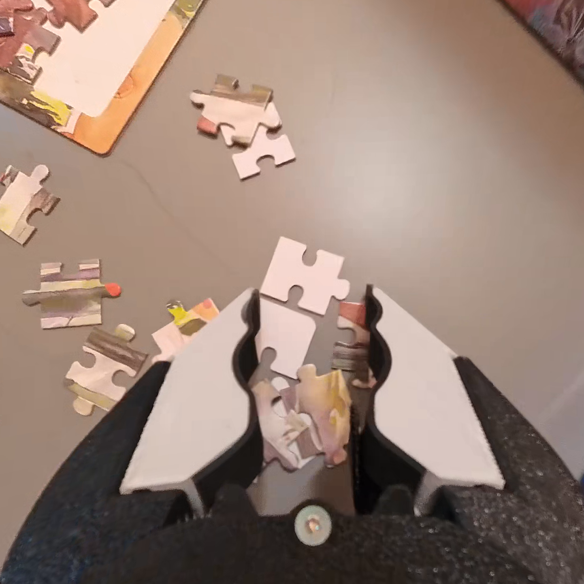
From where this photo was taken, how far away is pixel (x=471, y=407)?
7.1 cm

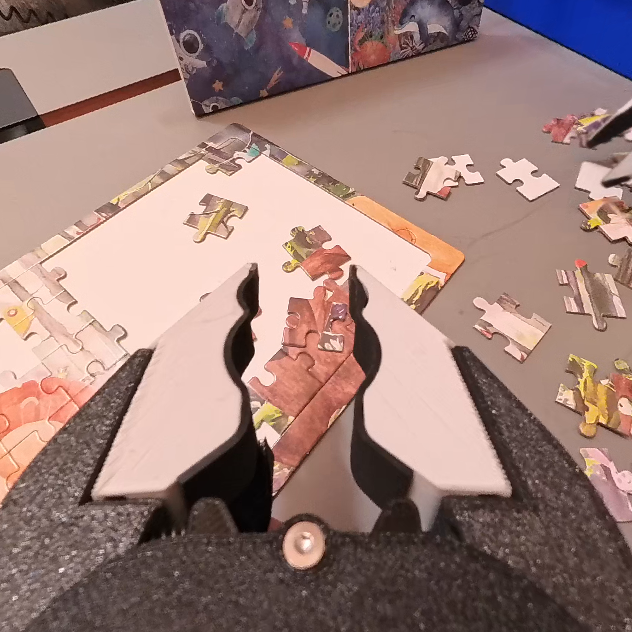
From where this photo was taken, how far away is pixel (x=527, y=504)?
6.2 cm

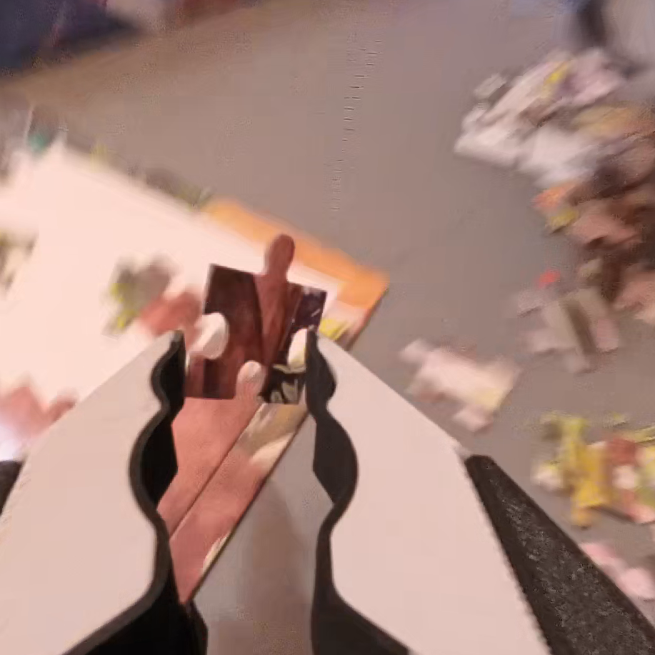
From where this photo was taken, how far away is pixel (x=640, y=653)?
6.6 cm

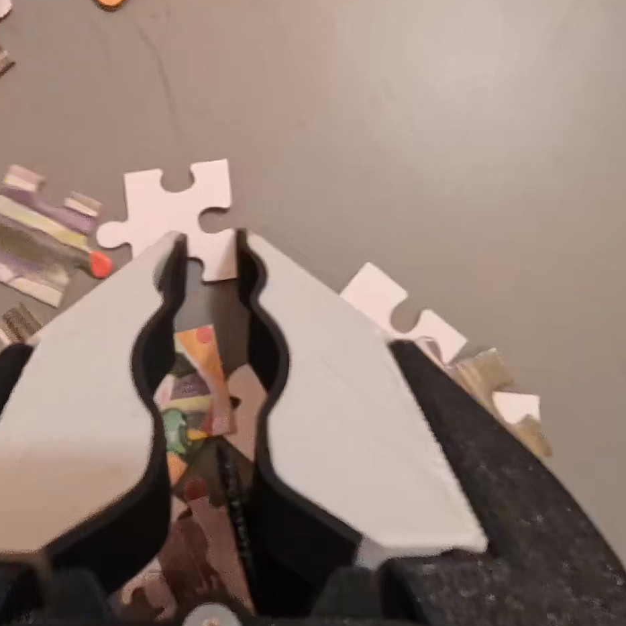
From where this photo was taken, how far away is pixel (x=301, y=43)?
15.3 cm

